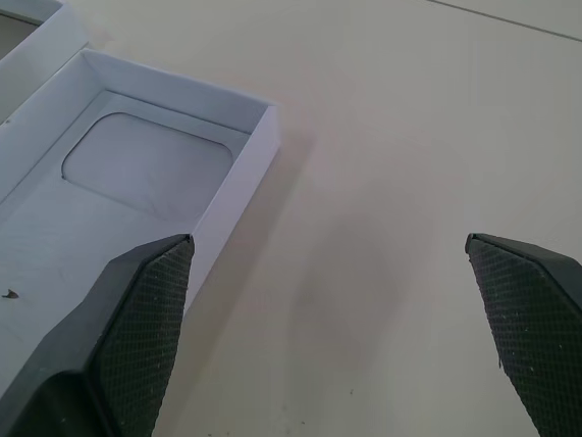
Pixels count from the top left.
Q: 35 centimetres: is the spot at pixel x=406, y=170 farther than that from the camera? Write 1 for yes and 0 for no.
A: 0
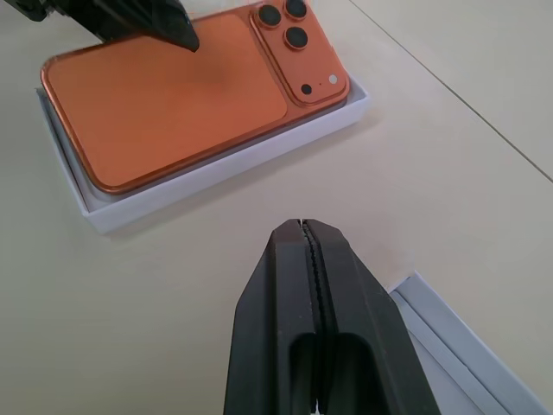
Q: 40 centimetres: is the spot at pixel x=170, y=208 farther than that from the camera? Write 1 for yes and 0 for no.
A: 0
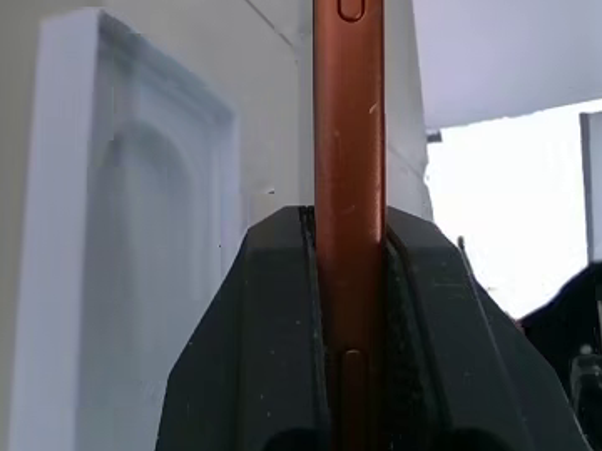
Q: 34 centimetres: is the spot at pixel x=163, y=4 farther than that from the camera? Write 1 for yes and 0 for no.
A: 0
